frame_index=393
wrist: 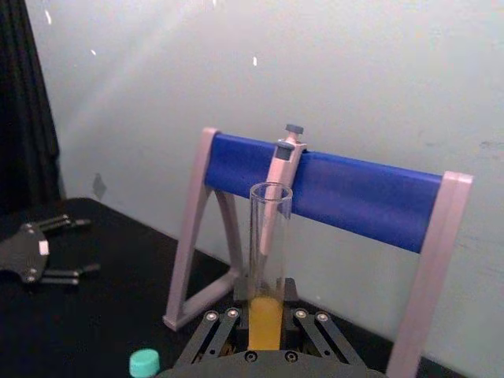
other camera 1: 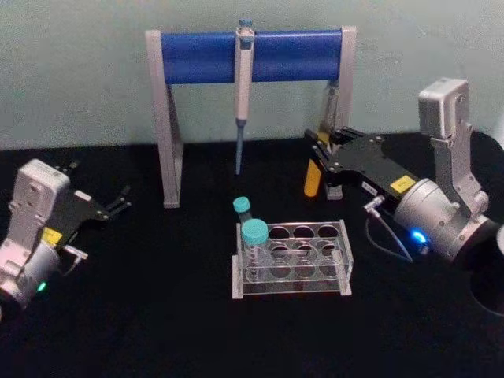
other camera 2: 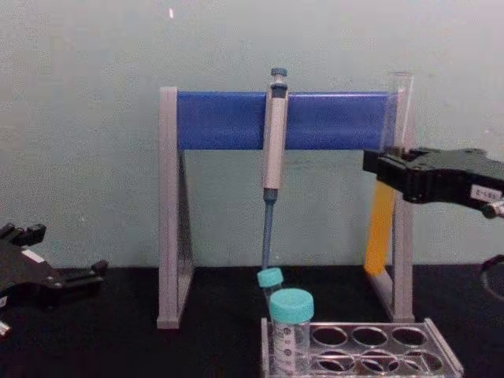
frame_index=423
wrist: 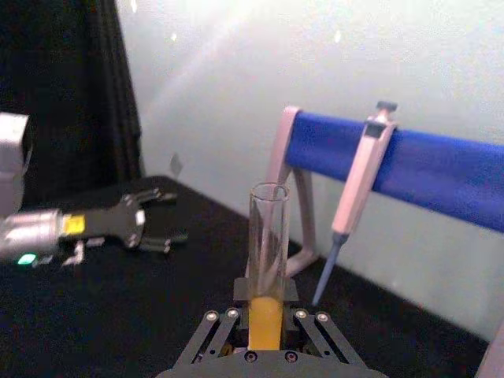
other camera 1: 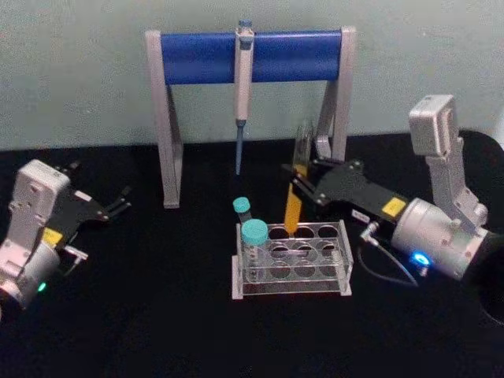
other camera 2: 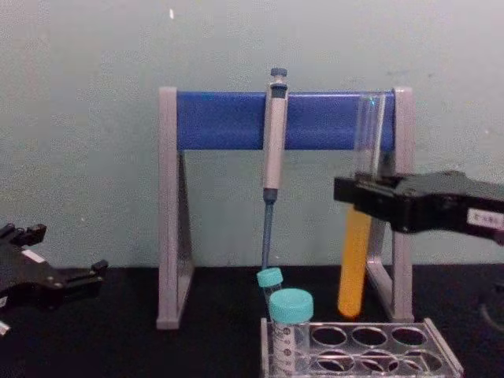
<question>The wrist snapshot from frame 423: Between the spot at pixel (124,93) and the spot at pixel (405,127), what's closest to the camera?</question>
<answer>spot at pixel (405,127)</answer>
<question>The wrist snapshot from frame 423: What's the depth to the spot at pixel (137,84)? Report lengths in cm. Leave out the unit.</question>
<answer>90.7</answer>
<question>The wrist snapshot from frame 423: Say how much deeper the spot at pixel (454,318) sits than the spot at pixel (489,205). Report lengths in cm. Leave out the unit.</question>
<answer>17.1</answer>
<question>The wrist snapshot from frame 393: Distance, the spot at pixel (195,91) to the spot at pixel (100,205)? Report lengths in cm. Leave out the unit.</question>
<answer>45.5</answer>
